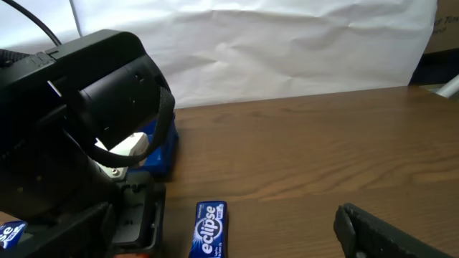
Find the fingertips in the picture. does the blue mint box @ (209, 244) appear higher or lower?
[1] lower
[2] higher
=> 1
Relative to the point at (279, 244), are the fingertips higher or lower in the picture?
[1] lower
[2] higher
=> 2
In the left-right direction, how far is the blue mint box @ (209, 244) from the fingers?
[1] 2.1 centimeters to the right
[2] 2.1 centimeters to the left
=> 2
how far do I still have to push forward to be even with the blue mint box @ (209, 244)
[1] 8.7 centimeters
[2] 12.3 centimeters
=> 1
